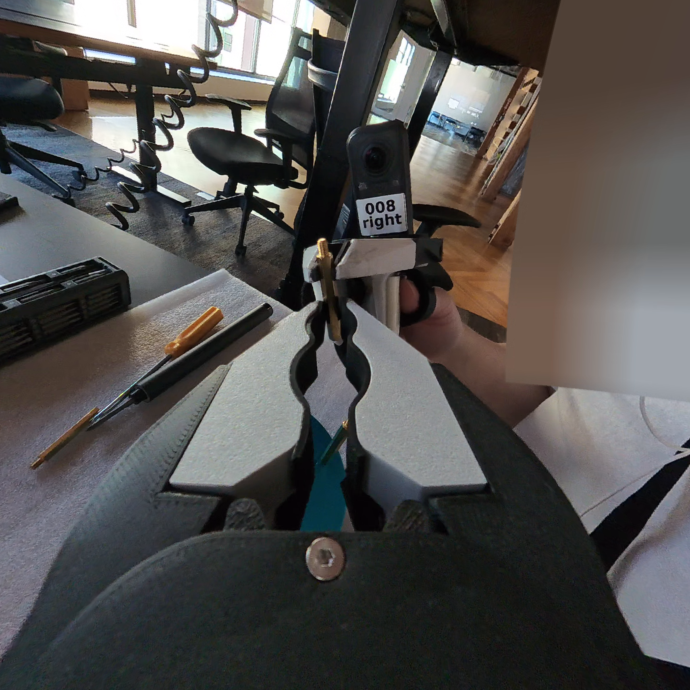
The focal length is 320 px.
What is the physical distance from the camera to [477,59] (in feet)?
4.09

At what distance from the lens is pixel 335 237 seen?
79.2cm

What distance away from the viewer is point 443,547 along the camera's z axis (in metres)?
0.05

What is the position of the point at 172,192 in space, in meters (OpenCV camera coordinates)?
(-1.077, -0.956, 1.959)

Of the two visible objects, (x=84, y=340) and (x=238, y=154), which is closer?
(x=84, y=340)

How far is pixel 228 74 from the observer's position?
4473 mm

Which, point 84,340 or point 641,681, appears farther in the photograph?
point 84,340

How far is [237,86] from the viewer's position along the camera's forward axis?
183.76 inches

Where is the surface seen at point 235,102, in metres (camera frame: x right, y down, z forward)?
(-0.594, -1.321, 1.699)

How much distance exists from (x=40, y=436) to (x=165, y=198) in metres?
2.21

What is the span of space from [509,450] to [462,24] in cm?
133.3

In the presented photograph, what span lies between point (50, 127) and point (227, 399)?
212.8cm

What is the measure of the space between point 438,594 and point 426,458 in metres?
0.03

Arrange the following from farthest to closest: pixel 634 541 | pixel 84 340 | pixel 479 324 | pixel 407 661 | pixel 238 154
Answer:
pixel 479 324 > pixel 238 154 > pixel 84 340 > pixel 634 541 > pixel 407 661

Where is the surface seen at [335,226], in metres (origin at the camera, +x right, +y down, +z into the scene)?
(-0.022, -0.267, 0.717)

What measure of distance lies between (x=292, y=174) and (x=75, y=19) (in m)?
0.96

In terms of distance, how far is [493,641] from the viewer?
44 millimetres

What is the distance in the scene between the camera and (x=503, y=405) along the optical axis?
349 millimetres

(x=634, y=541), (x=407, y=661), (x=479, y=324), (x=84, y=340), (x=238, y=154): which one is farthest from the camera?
(x=479, y=324)

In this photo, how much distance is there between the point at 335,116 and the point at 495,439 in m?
0.68

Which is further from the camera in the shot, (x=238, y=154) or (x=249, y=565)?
(x=238, y=154)

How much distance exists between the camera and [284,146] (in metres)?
1.50

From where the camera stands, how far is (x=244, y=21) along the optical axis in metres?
4.43
